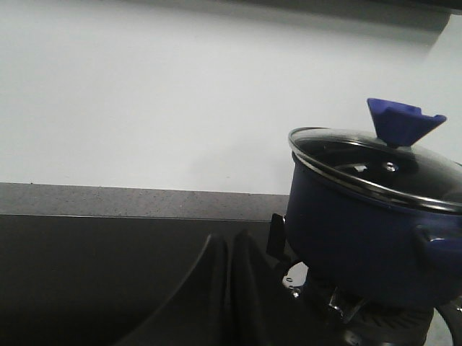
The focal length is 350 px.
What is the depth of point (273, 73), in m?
0.518
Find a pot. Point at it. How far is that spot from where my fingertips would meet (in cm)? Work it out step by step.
Where the fingertips would meet: at (230, 259), depth: about 11.6 cm
Pot: at (374, 214), depth: about 24.1 cm
Forward = object depth - fingertip depth = 24.1 - 11.6 = 12.5 cm
Right of the fingertips: about 9.7 cm
Down from the fingertips: about 0.5 cm
Straight-line distance = sqrt(forward^2 + right^2 + down^2) = sqrt(12.5^2 + 9.7^2 + 0.5^2) = 15.8 cm
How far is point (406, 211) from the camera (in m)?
0.231
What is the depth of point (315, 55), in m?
0.520
